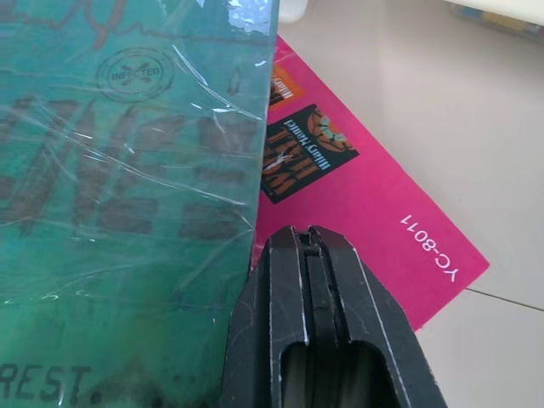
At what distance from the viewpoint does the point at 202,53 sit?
12.7cm

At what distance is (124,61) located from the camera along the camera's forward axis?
12.4cm

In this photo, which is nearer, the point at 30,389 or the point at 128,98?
the point at 30,389

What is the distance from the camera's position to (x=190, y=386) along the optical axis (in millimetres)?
82

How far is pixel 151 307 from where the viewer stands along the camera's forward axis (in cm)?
8.7

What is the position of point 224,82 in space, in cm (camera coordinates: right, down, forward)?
(-1.6, -4.4, 12.1)

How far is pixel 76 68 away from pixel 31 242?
6.8 centimetres

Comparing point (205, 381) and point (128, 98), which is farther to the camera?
point (128, 98)

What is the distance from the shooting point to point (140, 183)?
0.105m

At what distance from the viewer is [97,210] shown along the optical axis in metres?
0.100

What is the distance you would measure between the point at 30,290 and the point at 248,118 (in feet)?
0.269

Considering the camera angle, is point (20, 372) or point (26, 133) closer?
point (20, 372)

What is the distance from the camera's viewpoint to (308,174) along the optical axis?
5.33 inches

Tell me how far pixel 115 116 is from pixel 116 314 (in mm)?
67

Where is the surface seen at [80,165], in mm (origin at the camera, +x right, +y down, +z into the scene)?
(-60, -12, 106)

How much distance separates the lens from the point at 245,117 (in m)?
0.115

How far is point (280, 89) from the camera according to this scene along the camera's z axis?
0.156 m

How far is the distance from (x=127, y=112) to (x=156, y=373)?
84 mm

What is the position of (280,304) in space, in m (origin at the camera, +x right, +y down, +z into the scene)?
(0.002, 0.019, 0.063)

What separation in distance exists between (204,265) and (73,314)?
3.5 centimetres

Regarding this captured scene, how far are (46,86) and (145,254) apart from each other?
78 mm
